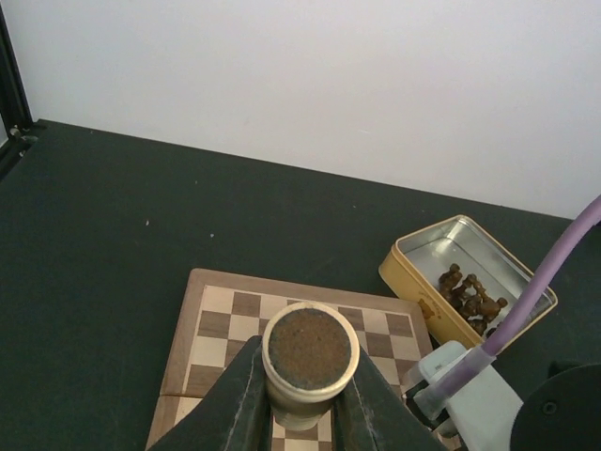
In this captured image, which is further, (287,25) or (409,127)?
(409,127)

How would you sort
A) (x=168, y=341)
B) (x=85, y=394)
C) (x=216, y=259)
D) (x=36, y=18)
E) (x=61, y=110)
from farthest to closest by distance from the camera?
(x=61, y=110) > (x=36, y=18) > (x=216, y=259) > (x=168, y=341) > (x=85, y=394)

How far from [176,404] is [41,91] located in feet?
1.76

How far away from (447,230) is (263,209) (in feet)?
0.99

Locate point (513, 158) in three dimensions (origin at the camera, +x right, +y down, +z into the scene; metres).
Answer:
(0.408, -0.135, 0.706)

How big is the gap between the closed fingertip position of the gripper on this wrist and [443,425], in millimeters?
147

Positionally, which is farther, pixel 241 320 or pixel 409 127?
pixel 409 127

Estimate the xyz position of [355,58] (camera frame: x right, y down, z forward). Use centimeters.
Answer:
(8.1, -25.8, 55.9)

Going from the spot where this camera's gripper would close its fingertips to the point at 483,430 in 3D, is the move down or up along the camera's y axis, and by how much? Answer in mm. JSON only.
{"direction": "down", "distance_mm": 65}

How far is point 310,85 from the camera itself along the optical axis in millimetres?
586

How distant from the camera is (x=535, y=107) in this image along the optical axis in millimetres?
632

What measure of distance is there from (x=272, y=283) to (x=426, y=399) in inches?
10.30

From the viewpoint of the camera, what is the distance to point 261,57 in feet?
1.81

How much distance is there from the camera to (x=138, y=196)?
0.51 metres

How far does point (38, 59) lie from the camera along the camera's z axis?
538 millimetres

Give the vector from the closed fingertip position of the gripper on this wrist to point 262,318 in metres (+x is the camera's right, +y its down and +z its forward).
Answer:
(-0.044, 0.065, 0.304)

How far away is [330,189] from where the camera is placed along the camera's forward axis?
644mm

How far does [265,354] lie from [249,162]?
1.961 feet

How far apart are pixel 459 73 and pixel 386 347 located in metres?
0.45

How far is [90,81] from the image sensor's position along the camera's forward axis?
0.56 metres

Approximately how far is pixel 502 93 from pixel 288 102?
358 millimetres

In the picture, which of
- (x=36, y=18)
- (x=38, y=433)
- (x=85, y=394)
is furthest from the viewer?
(x=36, y=18)

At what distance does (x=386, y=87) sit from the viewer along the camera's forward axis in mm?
594

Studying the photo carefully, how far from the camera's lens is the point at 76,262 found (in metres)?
0.42

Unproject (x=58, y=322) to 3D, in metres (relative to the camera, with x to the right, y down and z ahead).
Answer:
(-0.244, 0.095, 0.365)

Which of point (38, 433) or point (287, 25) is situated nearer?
point (38, 433)

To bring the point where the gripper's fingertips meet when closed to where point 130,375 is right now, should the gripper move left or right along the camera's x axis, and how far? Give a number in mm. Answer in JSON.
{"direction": "left", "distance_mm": 164}
